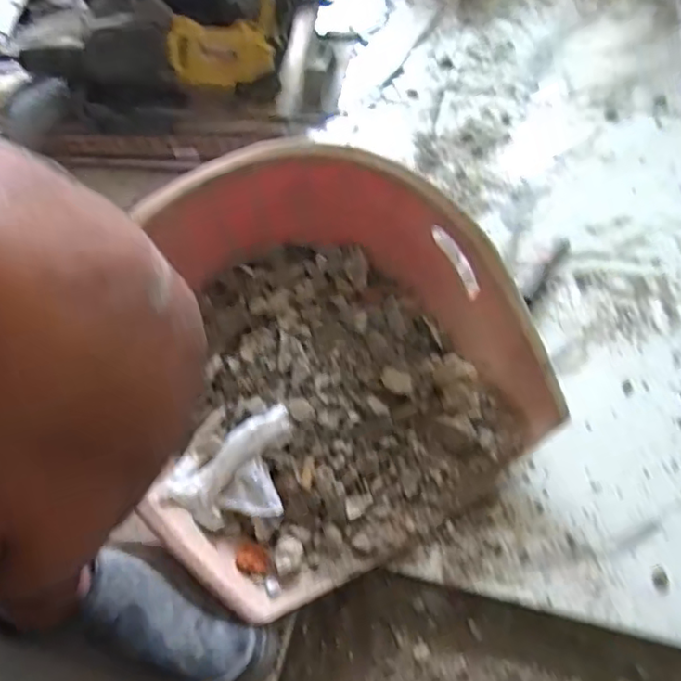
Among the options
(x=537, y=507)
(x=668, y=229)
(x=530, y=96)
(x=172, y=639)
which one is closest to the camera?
(x=172, y=639)

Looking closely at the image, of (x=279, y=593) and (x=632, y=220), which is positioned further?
(x=632, y=220)

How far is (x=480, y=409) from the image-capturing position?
0.603 m

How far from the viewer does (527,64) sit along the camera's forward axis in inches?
42.71

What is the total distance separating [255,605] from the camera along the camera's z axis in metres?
0.499

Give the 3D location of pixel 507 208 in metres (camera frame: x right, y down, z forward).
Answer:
(0.239, -0.189, 0.850)

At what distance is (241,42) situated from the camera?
32.85 inches

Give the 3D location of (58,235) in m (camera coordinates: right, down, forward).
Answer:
(-0.089, -0.033, 0.187)

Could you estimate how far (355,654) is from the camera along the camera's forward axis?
54.0 cm

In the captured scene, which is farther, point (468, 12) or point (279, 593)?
point (468, 12)

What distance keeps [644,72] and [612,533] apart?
0.853 metres

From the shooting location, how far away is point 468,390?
60.9 centimetres

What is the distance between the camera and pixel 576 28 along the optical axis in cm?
114.6

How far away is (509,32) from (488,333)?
817 mm

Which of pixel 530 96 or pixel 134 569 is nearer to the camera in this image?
pixel 134 569

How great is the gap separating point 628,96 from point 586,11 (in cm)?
29.3

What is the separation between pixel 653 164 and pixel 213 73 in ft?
2.208

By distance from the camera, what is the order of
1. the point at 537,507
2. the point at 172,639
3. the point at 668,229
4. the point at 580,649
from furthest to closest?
the point at 668,229 > the point at 537,507 > the point at 580,649 > the point at 172,639

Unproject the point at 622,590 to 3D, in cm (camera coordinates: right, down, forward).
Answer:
(25.4, 22.5, 53.5)

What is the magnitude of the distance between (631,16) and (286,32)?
0.740 m

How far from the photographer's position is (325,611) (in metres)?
0.557

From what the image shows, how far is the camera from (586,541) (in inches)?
22.33

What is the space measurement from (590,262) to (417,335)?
293mm
